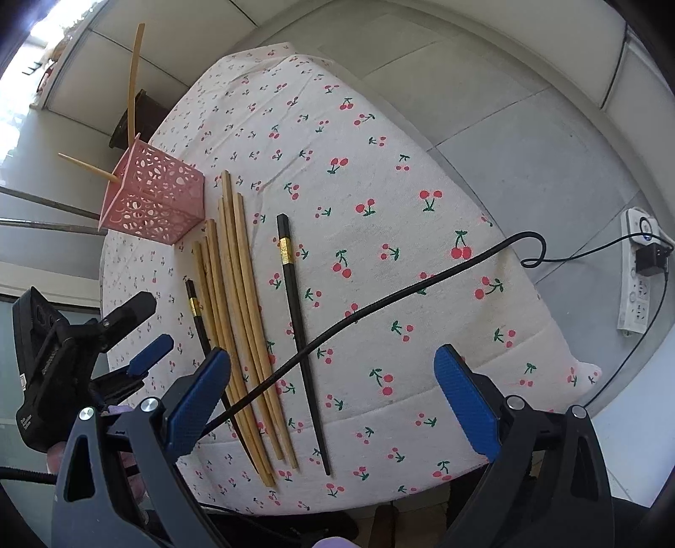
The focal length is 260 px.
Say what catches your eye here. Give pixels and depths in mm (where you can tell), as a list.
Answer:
- dark bin (139, 118): 601 mm
- power strip (638, 309)
- black cable (400, 293)

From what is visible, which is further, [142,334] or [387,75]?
[387,75]

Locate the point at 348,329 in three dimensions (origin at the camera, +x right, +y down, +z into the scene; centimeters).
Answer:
(1.0, 3.2, 16.4)

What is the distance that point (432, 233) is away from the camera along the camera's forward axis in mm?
147

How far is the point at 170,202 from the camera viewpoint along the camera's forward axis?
0.21m

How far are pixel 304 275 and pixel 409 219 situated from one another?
0.08m

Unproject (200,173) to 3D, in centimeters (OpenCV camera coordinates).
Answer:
(-15.5, -12.3, 25.9)

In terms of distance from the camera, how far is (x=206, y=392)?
0.08m

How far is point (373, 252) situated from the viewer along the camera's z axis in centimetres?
16.3

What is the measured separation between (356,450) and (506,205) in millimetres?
415

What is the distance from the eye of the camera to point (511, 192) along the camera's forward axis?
346mm

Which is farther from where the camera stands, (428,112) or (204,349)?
(428,112)

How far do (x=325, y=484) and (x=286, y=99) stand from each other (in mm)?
356

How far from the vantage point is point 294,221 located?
195mm

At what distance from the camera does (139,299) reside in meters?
0.14

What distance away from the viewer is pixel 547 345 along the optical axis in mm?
107

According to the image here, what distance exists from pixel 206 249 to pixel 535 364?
11.07 inches

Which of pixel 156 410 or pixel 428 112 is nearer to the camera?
pixel 156 410
